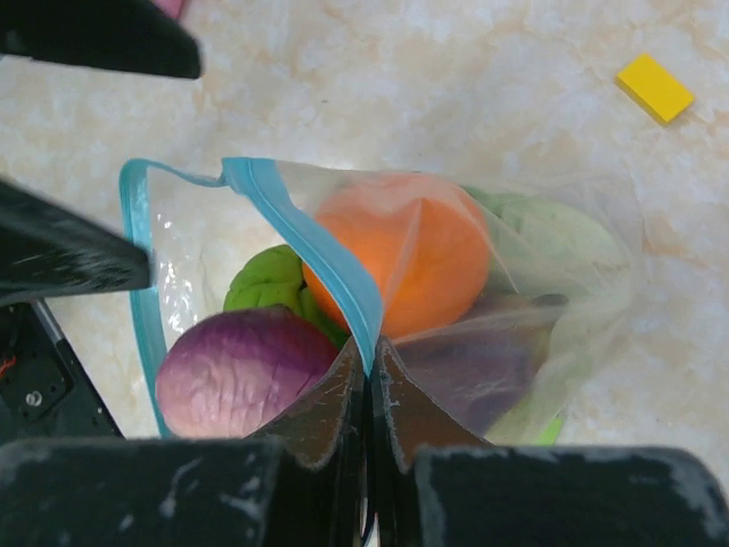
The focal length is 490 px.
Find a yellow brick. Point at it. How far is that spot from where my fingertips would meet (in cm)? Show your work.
Where the fingertips would meet: pixel (369, 345), depth ≈ 14.9 cm
Yellow brick: pixel (646, 80), depth ≈ 35.1 cm
Ahead = object depth − fingertip depth = 35.1 − 14.9 = 20.2 cm
Right of the fingertips ≈ 19.3 cm
Down from the fingertips ≈ -16.2 cm
Total distance = √(ahead² + right² + down²) = √(20.2² + 19.3² + (-16.2)²) = 32.3 cm
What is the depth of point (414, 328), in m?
0.20
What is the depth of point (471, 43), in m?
0.40
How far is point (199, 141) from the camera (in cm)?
45.5
